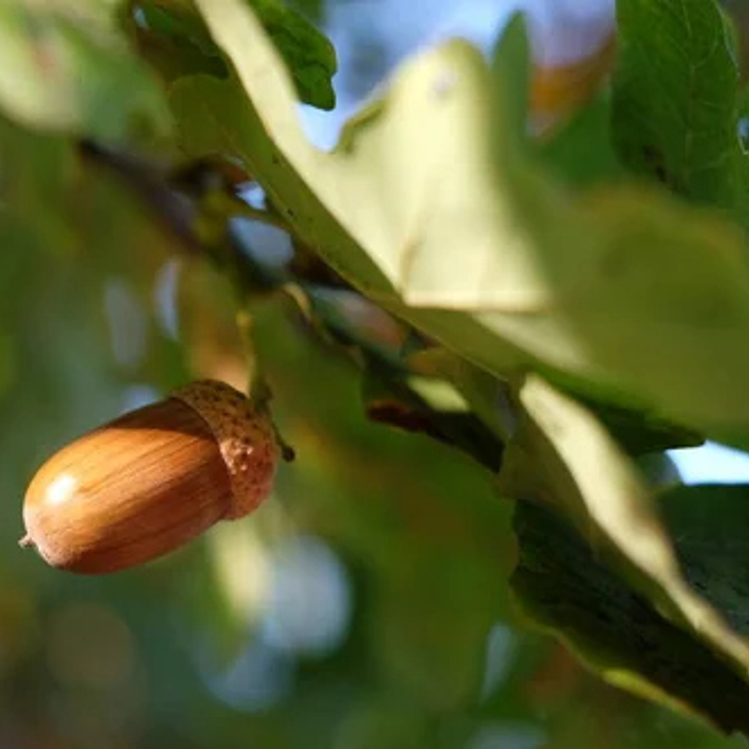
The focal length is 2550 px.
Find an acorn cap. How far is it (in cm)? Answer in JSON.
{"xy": [237, 441], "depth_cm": 27.5}
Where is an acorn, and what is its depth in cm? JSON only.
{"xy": [150, 480], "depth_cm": 26.8}
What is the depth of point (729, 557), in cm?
26.8
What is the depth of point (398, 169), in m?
0.223
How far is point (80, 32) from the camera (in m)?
0.241
